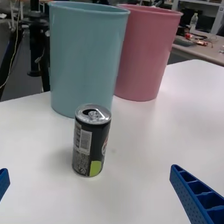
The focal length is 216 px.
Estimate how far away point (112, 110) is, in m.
0.53
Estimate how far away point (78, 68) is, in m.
0.41
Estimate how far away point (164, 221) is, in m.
0.28
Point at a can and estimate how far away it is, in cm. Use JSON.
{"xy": [92, 139], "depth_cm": 29.9}
